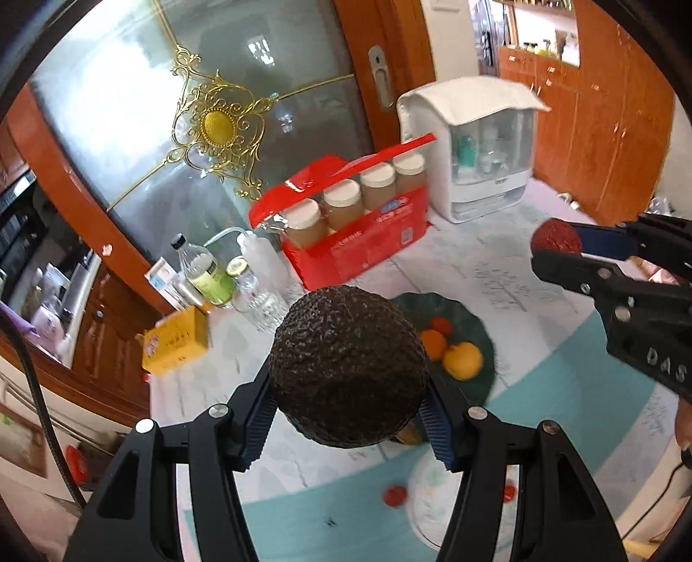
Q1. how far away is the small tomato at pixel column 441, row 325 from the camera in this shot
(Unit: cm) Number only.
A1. 39.0

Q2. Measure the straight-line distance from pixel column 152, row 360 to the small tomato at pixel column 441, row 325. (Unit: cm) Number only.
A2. 59.6

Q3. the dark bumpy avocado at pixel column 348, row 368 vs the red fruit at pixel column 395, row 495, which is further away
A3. red fruit

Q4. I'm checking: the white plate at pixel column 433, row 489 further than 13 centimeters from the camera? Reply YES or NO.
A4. YES

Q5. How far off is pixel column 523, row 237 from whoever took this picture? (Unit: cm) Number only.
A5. 47.5

